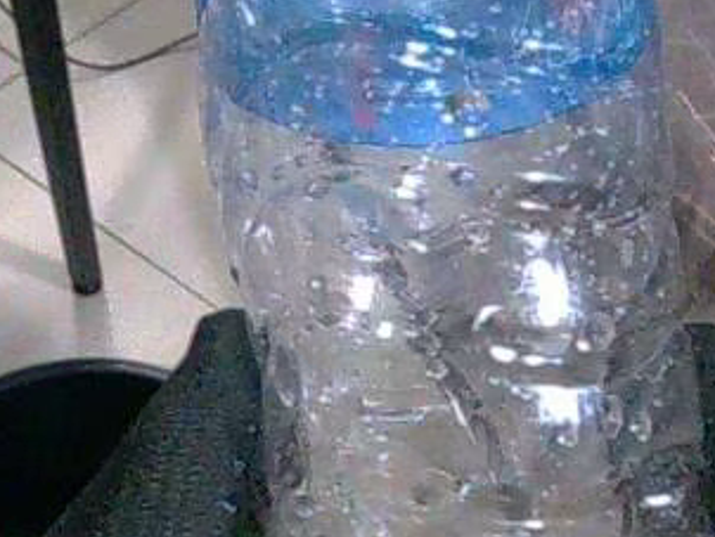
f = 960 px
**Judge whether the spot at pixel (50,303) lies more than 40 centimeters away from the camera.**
Yes.

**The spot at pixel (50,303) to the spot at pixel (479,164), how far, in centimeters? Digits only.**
84.9

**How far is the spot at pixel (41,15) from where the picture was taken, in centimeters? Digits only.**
63.6

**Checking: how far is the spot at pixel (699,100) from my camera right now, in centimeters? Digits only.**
56.9

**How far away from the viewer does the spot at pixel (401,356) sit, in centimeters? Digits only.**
7.8

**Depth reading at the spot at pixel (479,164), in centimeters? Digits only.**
7.9

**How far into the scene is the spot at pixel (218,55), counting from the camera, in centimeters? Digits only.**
8.9

